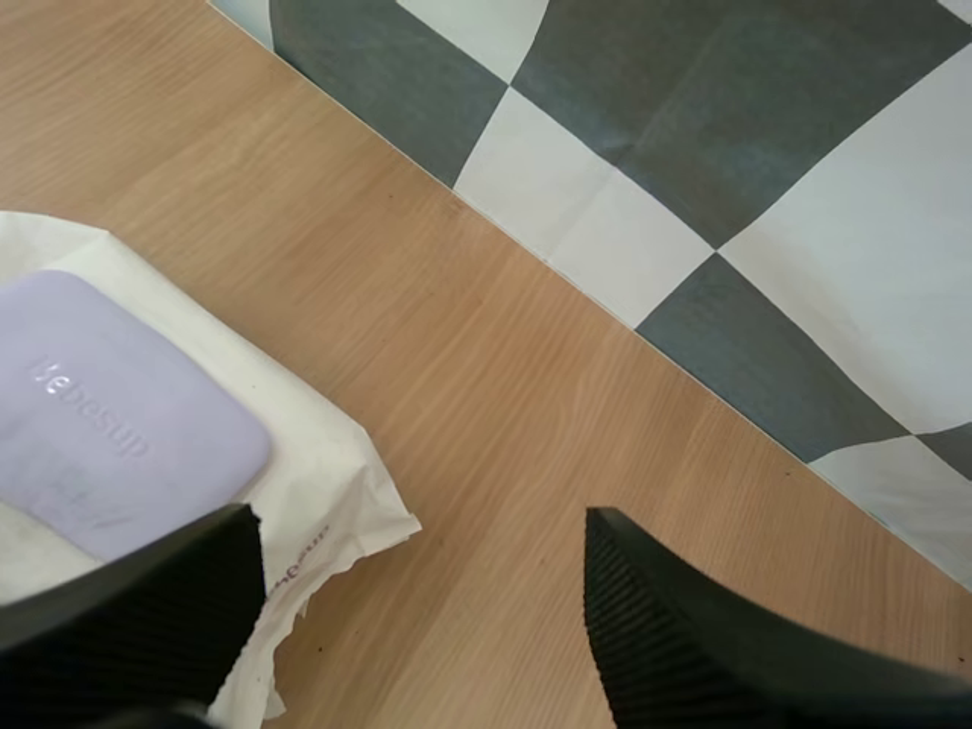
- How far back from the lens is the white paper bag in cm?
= 22.7
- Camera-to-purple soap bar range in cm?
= 19.8
